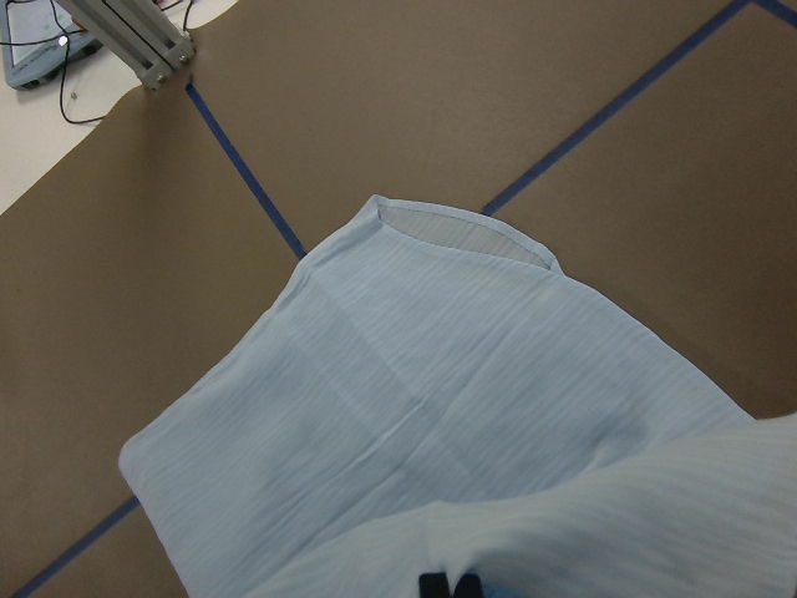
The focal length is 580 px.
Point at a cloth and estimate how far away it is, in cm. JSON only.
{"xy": [427, 364], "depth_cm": 41.9}
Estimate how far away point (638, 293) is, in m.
0.388
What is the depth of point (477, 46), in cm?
50.2
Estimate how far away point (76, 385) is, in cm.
54.1
